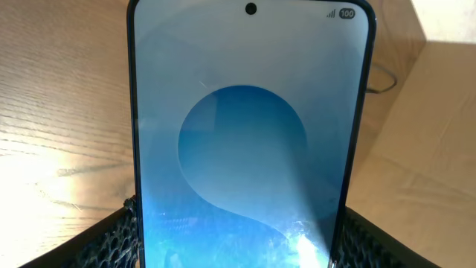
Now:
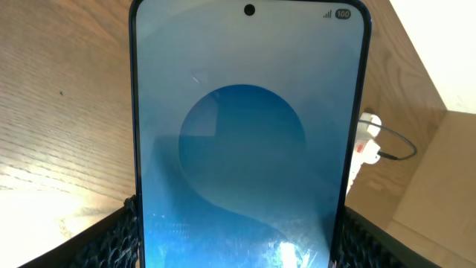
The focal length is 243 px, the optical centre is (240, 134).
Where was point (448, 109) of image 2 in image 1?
[428, 38]
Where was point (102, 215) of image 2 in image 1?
[79, 175]
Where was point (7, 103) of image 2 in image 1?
out of view
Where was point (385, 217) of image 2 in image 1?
[364, 151]
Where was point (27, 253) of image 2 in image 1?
[6, 219]
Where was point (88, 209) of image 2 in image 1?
[63, 170]
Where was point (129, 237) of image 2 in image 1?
on the gripper
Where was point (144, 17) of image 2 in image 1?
moved
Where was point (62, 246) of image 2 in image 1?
on the gripper
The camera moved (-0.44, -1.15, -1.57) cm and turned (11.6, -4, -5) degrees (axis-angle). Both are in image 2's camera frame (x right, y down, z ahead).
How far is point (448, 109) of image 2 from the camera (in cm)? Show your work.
In image 1: (428, 38)
Lens distortion: small
Corrected for the turn = (428, 38) rotated by (-11.6, 4, 5) degrees = (452, 105)
Parallax in x = 452 − 448 = 4 px, too small to triangulate
Depth by eye ≈ 80.4 cm
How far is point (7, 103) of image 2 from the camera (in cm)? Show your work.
In image 1: out of view, so can't triangulate
Depth by eye ≈ 23.3 cm
